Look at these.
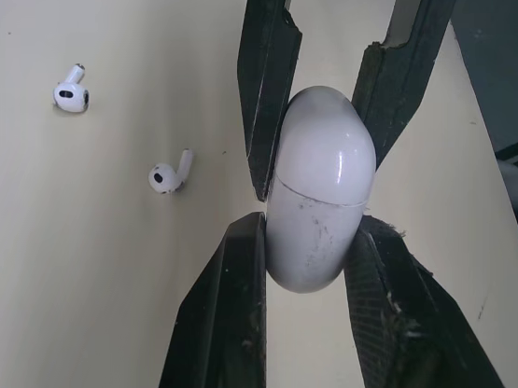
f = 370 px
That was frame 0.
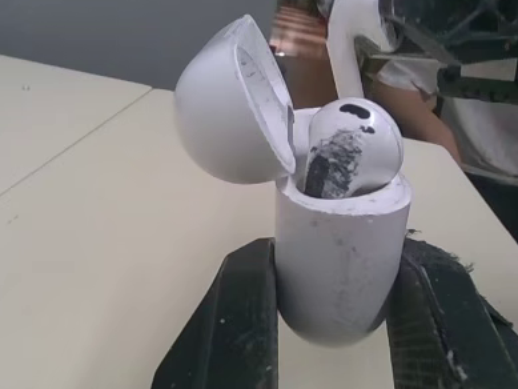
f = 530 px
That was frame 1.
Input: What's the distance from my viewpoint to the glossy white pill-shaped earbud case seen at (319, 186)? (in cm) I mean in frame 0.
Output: Maybe 7.2 cm.
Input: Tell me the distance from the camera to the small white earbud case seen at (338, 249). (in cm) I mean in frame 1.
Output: Somewhere near 7.4 cm.
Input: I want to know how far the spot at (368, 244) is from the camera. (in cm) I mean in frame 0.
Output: Its depth is about 7.1 cm.
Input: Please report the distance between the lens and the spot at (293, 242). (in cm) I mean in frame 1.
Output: Somewhere near 7.9 cm.
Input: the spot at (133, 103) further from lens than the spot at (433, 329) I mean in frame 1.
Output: Yes.
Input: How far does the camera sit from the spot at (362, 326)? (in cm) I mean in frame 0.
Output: Roughly 7.3 cm from the viewpoint.
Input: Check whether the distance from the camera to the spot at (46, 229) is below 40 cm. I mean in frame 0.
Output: Yes.
